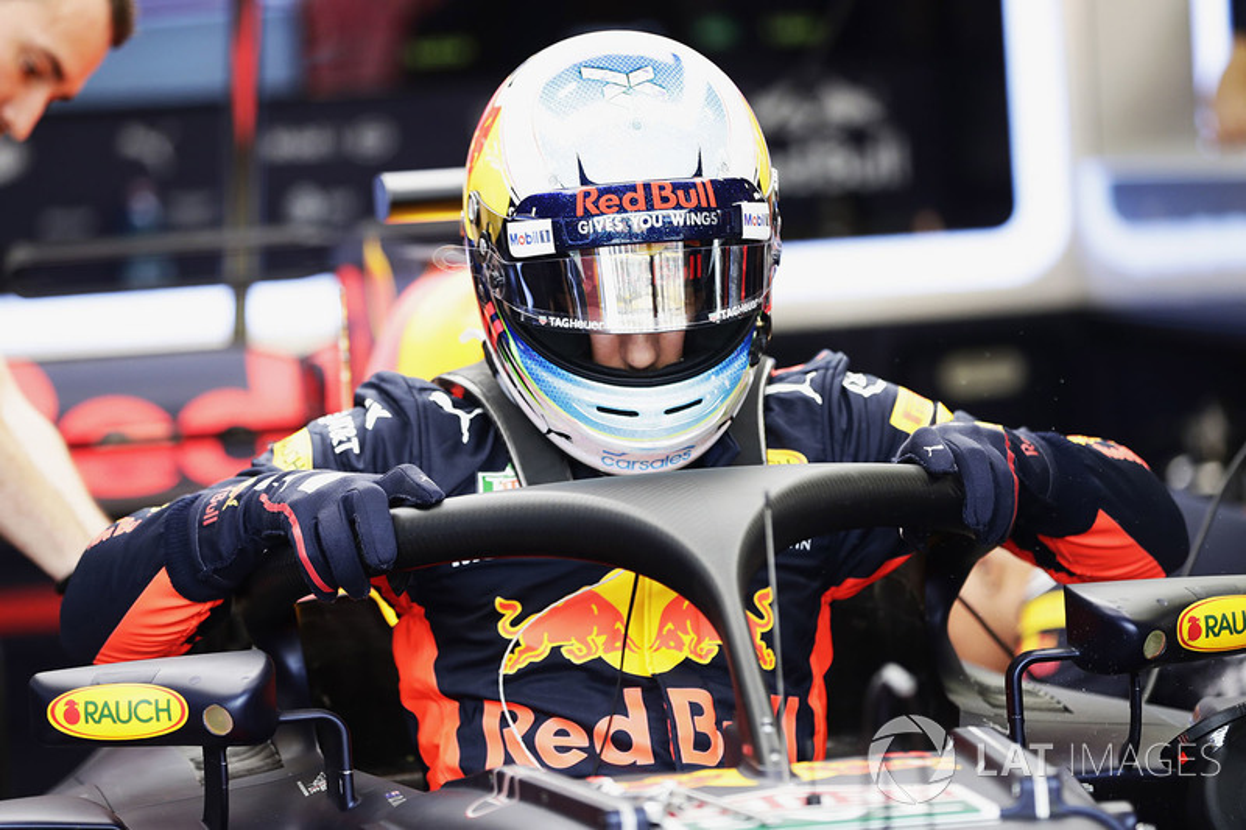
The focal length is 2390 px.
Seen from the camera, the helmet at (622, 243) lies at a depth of 192 centimeters.
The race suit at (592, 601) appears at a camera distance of 196 centimeters.
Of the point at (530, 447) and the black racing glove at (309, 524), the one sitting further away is the point at (530, 447).
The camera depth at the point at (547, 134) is 200 centimeters.
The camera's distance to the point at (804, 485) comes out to 177 centimeters.
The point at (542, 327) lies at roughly 200 centimeters from the camera.
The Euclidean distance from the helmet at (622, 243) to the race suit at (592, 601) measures 30 centimeters.
